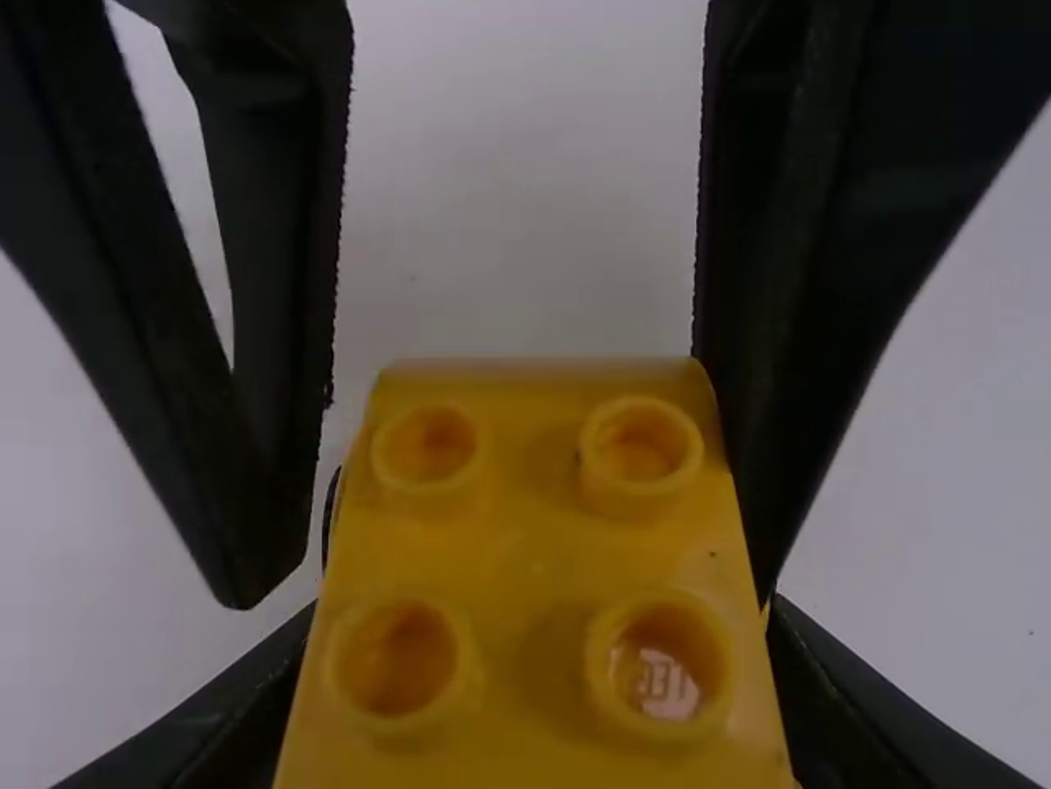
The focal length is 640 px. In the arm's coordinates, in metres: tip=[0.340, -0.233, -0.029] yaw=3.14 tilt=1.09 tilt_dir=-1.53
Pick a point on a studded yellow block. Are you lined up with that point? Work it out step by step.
Studded yellow block: at (529, 544)
Going straight down, the gripper lands at: (542, 633)
Gap right in the picture ≈ 0.002 m
Gap up in the picture ≈ -0.004 m
Picture right, in the arm's axes = (cos(yaw), sin(yaw)) = (cos(3.14), sin(3.14)) = (-1.000, 0.002)
Picture up, in the arm's axes = (-sin(yaw), cos(yaw)) = (-0.002, -1.000)
Move = gap right · picture right + gap up · picture up = 0.002 · (-1.000, 0.002) + (-0.004) · (-0.002, -1.000) = (-0.002, 0.004) m
Goal = tip + move = (0.340, -0.233) + (-0.002, 0.004) = (0.338, -0.229) m
Length of the move = √((-0.002)² + 0.004²) = 0.004 m
Lined up (within 0.02 m)? 0.004 < 0.02, so yes
